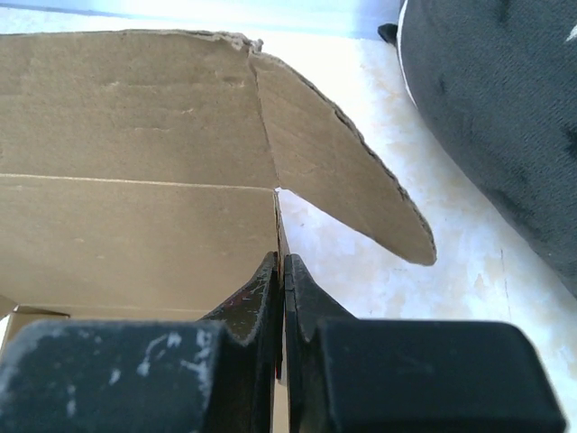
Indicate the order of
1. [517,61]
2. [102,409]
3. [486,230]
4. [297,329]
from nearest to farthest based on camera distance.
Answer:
1. [102,409]
2. [297,329]
3. [517,61]
4. [486,230]

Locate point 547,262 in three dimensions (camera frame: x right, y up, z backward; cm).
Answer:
(20.1, -3.3, -27.1)

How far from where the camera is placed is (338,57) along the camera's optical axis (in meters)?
0.419

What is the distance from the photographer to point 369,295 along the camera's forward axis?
333mm

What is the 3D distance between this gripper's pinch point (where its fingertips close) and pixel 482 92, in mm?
182

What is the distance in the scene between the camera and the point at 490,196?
0.275m

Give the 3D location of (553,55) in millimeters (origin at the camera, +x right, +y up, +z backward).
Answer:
(140, 86, -184)

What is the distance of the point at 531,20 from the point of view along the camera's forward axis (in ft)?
0.619

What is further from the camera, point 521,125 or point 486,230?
point 486,230

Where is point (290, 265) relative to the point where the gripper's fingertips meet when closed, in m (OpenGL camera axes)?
(0.005, 0.003, 0.021)

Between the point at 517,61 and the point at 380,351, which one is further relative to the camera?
the point at 517,61

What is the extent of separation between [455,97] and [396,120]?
0.457 feet

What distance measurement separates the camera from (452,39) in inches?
9.22

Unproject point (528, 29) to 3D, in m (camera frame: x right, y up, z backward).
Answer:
(0.131, 0.104, -0.191)

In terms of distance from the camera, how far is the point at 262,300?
94 mm

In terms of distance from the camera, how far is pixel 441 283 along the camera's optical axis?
1.080ft

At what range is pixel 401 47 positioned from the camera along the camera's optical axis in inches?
11.98

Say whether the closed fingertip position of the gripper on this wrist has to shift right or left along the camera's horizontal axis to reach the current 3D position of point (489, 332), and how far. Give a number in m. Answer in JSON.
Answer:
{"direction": "right", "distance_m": 0.023}

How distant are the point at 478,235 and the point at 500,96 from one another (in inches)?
6.39

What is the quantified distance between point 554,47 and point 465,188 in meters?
0.186

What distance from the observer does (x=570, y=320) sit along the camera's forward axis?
0.308m

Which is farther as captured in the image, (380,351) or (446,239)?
(446,239)

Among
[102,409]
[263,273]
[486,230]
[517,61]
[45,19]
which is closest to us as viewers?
[102,409]

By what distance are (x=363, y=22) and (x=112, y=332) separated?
18.96 inches

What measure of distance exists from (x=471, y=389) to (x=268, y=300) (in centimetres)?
6.9

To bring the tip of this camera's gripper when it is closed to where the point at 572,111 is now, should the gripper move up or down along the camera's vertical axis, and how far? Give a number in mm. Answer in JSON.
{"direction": "up", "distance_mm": 78}

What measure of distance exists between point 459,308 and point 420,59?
0.714 feet
